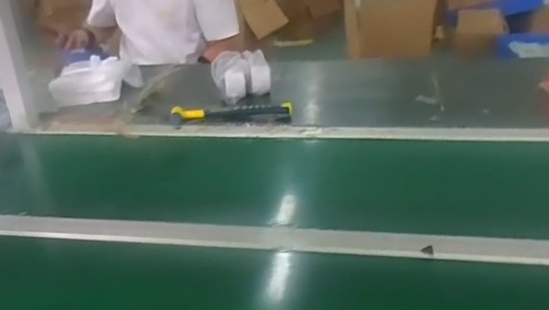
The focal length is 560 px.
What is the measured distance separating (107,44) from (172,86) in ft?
1.889

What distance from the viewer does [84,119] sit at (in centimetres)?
113.6

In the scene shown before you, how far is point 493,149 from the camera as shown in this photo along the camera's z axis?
123.0 centimetres

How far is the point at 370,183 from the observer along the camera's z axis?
145.0 cm

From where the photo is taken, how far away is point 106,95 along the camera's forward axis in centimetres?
119.3

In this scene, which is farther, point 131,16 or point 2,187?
point 131,16

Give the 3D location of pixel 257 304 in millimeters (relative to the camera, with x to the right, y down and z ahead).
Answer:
(-29, 248, 928)

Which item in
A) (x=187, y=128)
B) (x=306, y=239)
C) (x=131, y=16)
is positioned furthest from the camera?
(x=131, y=16)

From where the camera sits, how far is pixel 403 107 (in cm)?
120.5

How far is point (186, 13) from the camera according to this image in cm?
169.4

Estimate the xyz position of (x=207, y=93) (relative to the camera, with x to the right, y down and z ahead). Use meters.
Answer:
(-0.169, -0.157, 1.419)

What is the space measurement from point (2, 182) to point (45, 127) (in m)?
0.147

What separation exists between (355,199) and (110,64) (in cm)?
71.1

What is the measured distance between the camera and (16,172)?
3.787 ft

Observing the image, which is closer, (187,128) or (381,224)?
(187,128)

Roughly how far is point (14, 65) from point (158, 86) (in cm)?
35.4

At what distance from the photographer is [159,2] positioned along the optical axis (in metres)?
1.690

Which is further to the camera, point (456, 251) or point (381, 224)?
point (381, 224)

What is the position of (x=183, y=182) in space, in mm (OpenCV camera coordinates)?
(-249, 74, 1527)

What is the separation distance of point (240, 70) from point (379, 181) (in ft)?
1.557

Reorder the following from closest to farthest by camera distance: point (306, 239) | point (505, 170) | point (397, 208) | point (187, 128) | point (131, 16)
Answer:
point (306, 239) → point (187, 128) → point (505, 170) → point (397, 208) → point (131, 16)

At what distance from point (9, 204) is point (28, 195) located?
44mm

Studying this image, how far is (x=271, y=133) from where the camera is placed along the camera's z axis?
1.066 m
